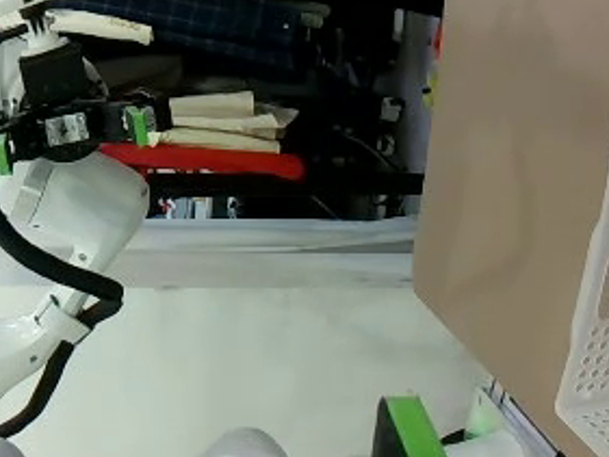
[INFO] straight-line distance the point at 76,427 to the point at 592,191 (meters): 1.60
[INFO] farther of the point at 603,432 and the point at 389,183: point at 389,183
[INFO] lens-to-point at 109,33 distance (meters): 1.70
